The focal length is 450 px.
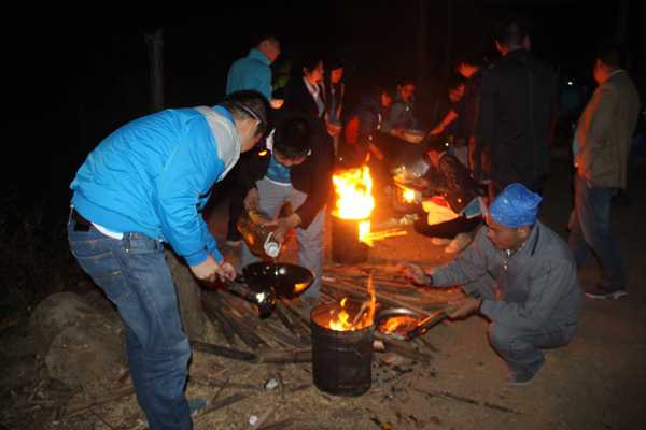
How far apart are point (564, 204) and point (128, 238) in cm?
897

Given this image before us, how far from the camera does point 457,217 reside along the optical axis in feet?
22.6

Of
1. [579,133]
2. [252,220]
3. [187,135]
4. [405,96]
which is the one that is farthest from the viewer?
[405,96]

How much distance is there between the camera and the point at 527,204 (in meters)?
3.42

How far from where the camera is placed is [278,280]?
165 inches

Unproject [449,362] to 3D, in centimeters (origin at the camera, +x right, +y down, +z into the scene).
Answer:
(122, 143, 432)

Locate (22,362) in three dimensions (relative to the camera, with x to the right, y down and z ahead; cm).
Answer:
(-282, 139, 420)

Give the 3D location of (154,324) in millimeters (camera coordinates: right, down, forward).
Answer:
(-1065, 691, 2830)

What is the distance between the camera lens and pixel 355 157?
969 cm

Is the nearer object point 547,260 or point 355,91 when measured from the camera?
point 547,260

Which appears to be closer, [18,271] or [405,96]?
[18,271]

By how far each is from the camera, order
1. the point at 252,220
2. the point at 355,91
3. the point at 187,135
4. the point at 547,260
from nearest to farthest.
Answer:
the point at 187,135
the point at 547,260
the point at 252,220
the point at 355,91

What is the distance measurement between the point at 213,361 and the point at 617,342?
4086 millimetres

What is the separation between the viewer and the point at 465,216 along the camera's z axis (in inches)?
270

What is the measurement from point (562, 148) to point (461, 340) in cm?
1156

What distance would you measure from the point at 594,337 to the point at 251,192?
12.9 feet

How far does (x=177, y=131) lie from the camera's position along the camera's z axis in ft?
8.88

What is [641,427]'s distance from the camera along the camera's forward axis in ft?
11.5

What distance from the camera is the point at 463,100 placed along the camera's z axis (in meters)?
6.69

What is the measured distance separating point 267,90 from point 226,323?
330cm

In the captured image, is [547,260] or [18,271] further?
[18,271]

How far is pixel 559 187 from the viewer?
1056 centimetres

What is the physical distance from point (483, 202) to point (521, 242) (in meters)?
3.11
